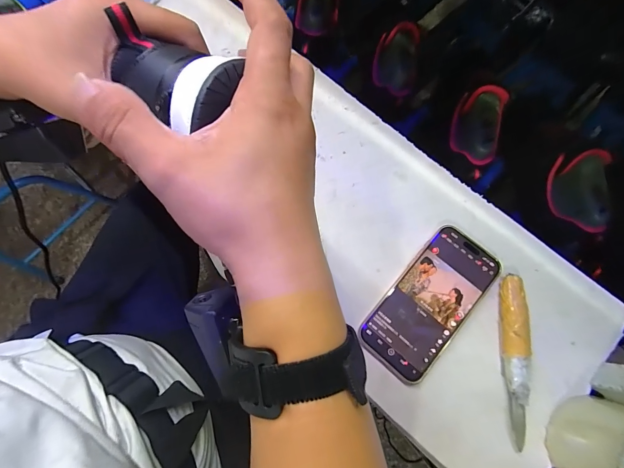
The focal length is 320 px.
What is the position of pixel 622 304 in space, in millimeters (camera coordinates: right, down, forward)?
(340, 77, 348)

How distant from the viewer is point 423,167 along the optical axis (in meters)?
0.400

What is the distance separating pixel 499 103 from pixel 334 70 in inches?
9.86

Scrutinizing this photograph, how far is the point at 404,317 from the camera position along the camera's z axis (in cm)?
33.6

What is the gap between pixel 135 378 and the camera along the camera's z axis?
32.4 cm

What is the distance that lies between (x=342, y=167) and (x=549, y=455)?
36.9 cm

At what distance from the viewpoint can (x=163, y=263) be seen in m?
0.533

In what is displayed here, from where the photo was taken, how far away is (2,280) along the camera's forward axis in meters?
1.170

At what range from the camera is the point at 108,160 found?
1.222 meters

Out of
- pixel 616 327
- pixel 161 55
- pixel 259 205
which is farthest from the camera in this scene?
pixel 616 327

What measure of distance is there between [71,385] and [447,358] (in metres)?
0.351

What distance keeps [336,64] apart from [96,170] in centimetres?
112.7

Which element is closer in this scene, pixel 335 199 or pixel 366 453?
pixel 366 453

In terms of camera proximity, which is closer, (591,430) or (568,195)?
(591,430)

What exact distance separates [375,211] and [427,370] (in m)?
0.180

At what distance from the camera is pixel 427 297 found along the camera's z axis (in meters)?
0.339

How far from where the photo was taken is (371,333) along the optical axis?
1.093 feet

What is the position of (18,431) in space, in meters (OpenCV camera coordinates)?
(-0.173, 0.117, 0.191)

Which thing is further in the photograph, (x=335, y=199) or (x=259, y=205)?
(x=335, y=199)

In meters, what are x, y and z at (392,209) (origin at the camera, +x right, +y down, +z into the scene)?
(0.097, -0.031, 0.385)

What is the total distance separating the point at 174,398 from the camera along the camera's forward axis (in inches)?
12.32

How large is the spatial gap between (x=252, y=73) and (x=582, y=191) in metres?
0.420

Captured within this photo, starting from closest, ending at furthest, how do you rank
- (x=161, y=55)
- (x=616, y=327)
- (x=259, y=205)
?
(x=259, y=205) → (x=161, y=55) → (x=616, y=327)
